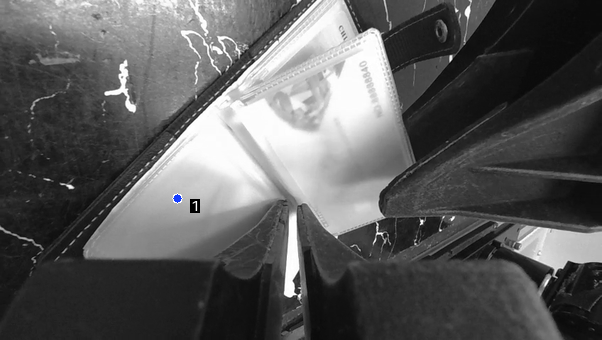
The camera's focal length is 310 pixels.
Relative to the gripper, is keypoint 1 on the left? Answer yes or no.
yes
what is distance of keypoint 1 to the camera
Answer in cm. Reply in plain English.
That's 11.7 cm.
